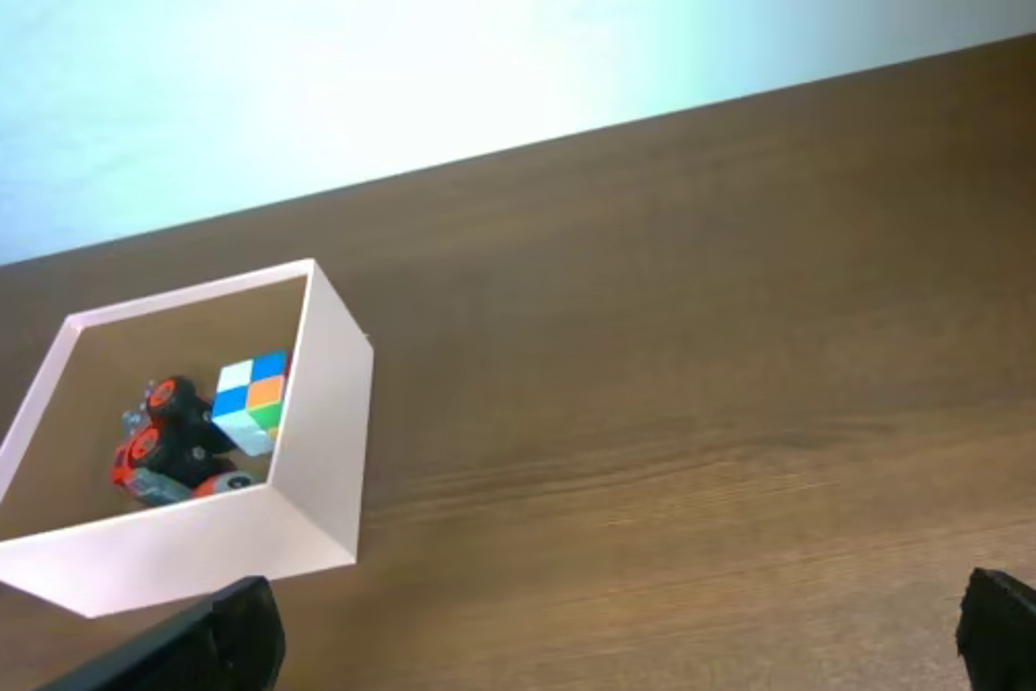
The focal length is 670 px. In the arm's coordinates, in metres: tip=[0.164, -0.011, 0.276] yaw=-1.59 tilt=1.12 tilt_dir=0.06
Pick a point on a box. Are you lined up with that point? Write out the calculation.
Box: at (60, 537)
Going straight down, the gripper lands: below the image
Gap right in the image ≈ -0.326 m
Gap up in the image ≈ 0.120 m
Image right, in the arm's axes = (cos(yaw), sin(yaw)) = (cos(-1.59), sin(-1.59)) = (-0.019, -1.000)
Image up, in the arm's axes = (-sin(yaw), cos(yaw)) = (1.000, -0.019)
Move = gap right * image right + gap up * image up = -0.326 * (-0.019, -1.000) + 0.120 * (1.000, -0.019) = (0.126, 0.324) m
Target = tip + move = (0.164, -0.011) + (0.126, 0.324) = (0.290, 0.313) m
Length of the move = sqrt(0.126^2 + 0.324^2) = 0.348 m
Lined up (within 0.02 m)? 0.348 >= 0.02, so no
